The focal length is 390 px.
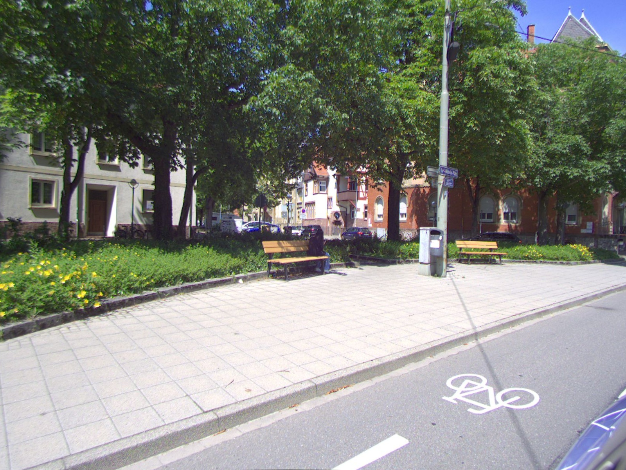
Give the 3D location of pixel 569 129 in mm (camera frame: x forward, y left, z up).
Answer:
(20776, -13210, 5232)

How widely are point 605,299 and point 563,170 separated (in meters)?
12.3

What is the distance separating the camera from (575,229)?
34.8 metres

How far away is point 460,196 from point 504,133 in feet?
74.1

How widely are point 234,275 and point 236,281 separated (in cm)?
13

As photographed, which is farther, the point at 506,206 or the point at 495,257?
the point at 506,206

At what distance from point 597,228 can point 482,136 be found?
85.7 feet

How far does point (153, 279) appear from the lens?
6.47 m

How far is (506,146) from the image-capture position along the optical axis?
52.3ft

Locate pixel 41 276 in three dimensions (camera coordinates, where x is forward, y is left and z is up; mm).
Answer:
(4761, 3455, -509)

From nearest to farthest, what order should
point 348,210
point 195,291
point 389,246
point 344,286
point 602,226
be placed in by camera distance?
point 195,291 < point 344,286 < point 389,246 < point 602,226 < point 348,210

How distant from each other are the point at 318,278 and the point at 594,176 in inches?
637

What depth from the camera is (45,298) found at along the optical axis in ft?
14.9

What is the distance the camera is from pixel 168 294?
6389 mm

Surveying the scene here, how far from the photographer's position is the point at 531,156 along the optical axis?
65.8 ft

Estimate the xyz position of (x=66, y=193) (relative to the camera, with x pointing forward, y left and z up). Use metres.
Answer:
(20.07, 13.19, 2.13)

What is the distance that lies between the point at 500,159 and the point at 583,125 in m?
6.73

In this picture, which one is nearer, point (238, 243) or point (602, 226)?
point (238, 243)

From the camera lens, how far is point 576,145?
2080 cm

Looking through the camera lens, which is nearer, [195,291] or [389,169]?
[195,291]

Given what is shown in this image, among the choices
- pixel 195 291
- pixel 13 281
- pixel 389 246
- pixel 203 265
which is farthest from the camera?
pixel 389 246

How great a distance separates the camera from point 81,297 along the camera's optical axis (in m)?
4.97

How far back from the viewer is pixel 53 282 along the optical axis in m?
4.56
